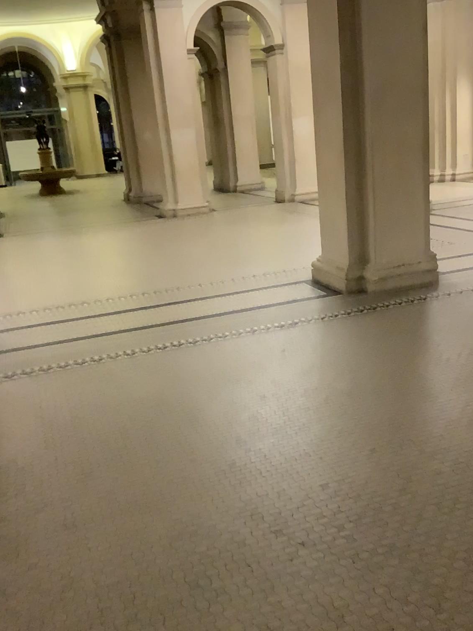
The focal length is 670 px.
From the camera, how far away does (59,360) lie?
4925mm

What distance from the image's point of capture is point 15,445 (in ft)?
12.3

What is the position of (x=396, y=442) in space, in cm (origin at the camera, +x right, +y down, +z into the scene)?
(80, 63, 330)

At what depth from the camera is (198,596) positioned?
2.34 metres

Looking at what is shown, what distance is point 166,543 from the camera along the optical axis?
267 cm

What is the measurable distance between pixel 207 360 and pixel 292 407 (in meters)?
1.06

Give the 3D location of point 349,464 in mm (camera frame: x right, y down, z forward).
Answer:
(533, 703, 3136)

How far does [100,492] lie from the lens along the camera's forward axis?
312cm

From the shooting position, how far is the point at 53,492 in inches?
125

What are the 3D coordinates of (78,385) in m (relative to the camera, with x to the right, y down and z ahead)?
(-1.05, 0.47, 4.51)

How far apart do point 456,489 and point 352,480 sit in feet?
1.48

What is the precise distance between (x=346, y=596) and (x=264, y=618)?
0.29 metres

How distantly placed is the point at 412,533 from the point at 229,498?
2.66 ft

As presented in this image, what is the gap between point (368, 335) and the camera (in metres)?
4.91

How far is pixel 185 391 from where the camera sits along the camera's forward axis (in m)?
4.20

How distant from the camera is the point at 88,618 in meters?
2.29
